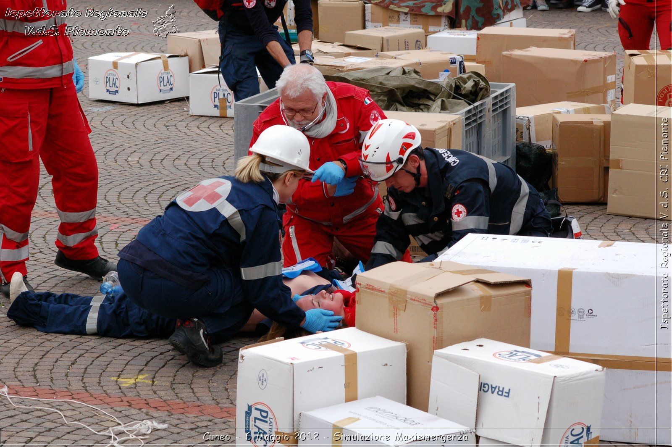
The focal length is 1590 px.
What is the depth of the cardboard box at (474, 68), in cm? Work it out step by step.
Endpoints: (464, 65), (485, 70)
Real size ≈ 20.5 cm
Size in pixels = sqrt((485 - 464)^2 + (70 - 65)^2) = 22 px
Depth = focal length * real size / size in pixels = 1590 * 20.5 / 22 = 1481.6 cm
